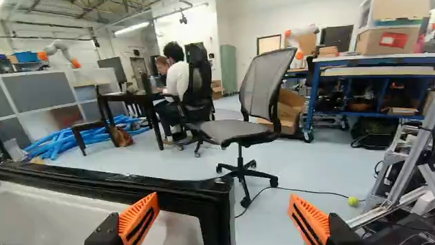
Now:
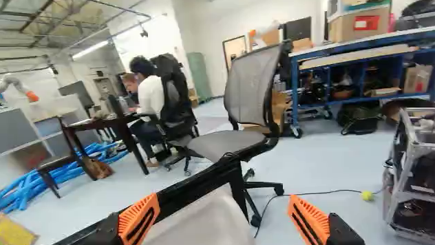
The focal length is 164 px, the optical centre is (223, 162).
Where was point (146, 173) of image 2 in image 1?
[161, 148]
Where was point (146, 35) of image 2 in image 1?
[185, 22]
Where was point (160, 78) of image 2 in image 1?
[188, 64]
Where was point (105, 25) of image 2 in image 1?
[149, 7]
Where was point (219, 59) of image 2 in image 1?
[251, 55]
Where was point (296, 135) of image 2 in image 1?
[307, 140]
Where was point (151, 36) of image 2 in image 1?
[189, 23]
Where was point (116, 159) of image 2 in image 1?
[138, 132]
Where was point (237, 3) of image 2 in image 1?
[279, 1]
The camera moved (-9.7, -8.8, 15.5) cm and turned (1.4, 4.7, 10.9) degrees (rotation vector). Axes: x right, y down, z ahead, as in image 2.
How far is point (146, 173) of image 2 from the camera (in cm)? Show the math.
Same point in image 1: (161, 148)
Lens distortion: small
Corrected for the turn = (161, 148) rotated by (-1.4, -4.7, -10.9) degrees = (144, 165)
Parallax in y = 165 - 173 = -8 px, too small to triangulate
Depth ≈ 216.0 cm
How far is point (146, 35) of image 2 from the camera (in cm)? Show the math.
Same point in image 1: (185, 22)
Lens distortion: small
Corrected for the turn = (185, 22) rotated by (-1.4, -4.7, -10.9) degrees = (146, 36)
Parallax in y = 36 - 35 = 1 px, too small to triangulate
Depth ≈ 599.1 cm
